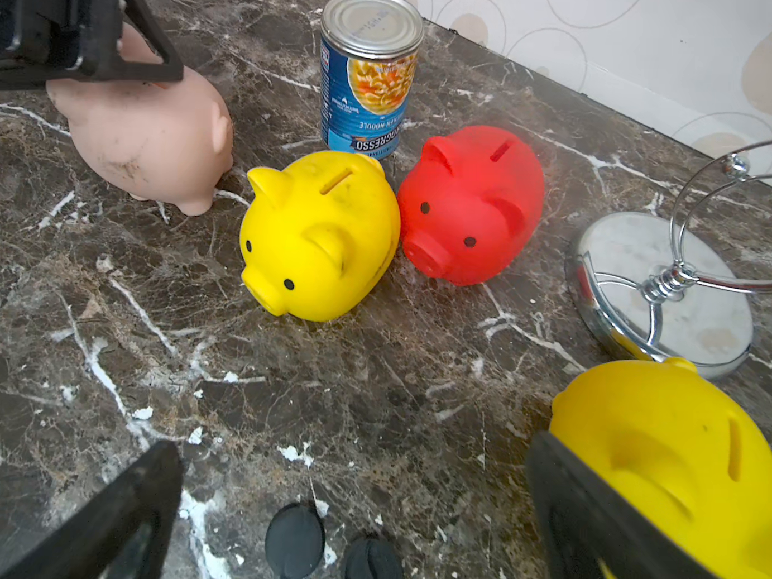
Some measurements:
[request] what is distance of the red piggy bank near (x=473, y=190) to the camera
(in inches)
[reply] 9.6 in.
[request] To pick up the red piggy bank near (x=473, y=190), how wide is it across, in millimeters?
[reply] 89 mm.
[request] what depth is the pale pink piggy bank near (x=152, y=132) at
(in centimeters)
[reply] 26.5 cm.
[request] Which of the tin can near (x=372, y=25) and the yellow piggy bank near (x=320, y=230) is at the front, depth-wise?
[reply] The yellow piggy bank.
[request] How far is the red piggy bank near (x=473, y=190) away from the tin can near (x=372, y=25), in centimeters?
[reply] 15.8 cm.
